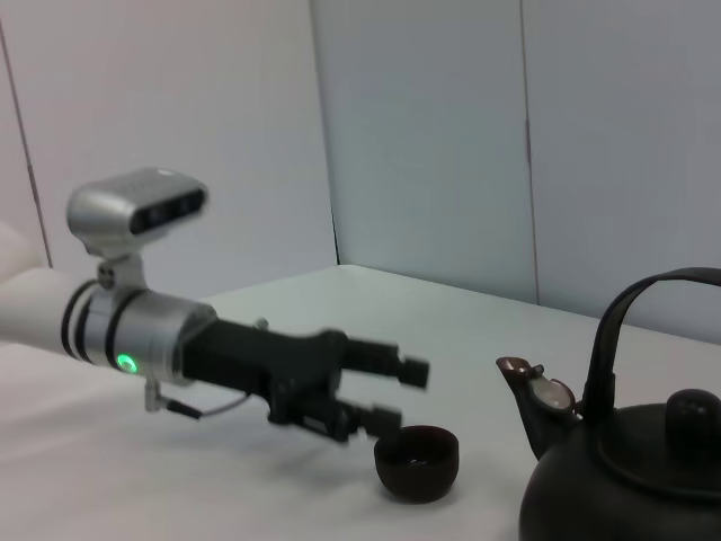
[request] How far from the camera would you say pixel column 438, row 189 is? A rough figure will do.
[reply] approx. 0.86 m
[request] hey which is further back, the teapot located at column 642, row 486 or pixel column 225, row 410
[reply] pixel column 225, row 410
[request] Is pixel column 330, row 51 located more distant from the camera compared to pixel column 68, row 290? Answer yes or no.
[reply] yes
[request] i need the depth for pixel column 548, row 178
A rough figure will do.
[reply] approx. 0.72 m
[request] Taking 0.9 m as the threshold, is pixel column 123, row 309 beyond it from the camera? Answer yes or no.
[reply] no
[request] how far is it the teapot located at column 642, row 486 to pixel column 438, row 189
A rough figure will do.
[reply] approx. 0.65 m
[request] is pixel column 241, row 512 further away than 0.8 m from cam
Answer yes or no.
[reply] no
